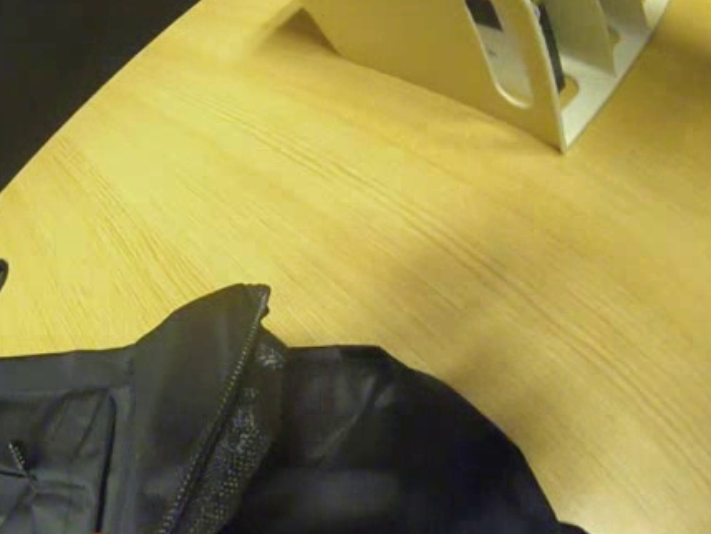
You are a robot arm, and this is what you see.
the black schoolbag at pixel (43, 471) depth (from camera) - 9.6 inches
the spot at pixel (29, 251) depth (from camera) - 18.1 inches
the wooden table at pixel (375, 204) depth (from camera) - 14.0 inches
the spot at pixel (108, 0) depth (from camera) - 19.5 inches
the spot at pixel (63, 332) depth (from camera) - 15.2 inches
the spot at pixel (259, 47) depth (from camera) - 19.5 inches
